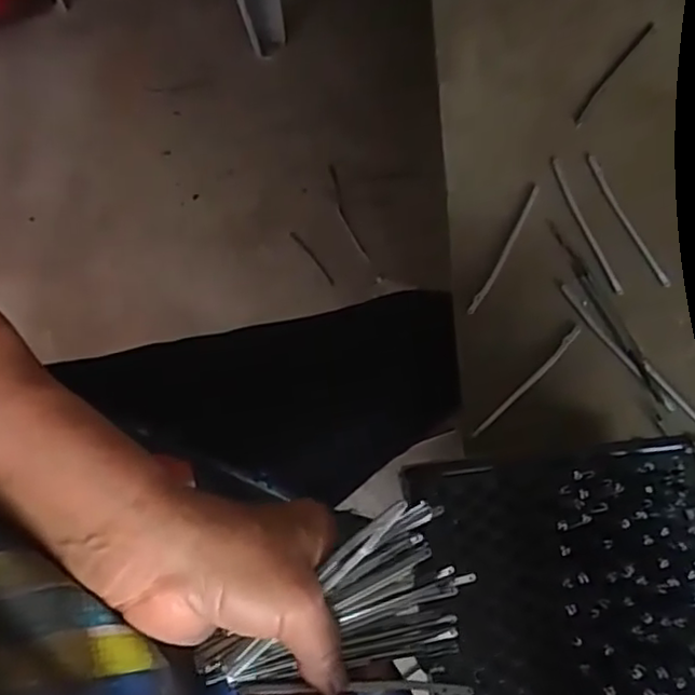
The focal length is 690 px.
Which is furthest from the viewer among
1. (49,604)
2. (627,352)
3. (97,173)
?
(97,173)

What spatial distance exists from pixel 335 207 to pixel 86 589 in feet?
2.768

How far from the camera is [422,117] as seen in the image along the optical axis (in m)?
1.052

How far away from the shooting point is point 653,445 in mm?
363

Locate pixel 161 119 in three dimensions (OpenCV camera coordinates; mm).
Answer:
(-284, -348, 1053)

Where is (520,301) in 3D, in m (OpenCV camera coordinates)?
(0.118, -0.031, 0.470)

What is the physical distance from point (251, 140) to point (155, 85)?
169mm

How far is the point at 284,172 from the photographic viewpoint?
3.471 feet

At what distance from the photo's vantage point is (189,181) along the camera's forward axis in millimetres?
1044

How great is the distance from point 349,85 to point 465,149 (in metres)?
0.653

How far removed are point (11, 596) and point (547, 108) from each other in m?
0.454

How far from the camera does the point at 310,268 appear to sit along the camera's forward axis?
3.458ft

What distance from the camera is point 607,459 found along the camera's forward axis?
0.360 metres

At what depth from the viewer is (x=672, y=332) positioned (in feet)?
1.517

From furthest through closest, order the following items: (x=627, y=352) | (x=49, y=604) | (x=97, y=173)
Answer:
(x=97, y=173) > (x=627, y=352) > (x=49, y=604)

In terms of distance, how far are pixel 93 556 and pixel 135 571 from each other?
18 millimetres

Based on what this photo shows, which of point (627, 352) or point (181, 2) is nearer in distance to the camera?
point (627, 352)

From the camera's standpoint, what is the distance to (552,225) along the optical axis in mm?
484

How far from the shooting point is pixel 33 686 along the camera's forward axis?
23.5cm

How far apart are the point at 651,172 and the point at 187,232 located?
718mm

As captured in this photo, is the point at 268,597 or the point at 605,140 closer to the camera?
the point at 268,597

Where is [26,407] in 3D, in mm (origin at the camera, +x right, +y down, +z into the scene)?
(-127, 24, 274)
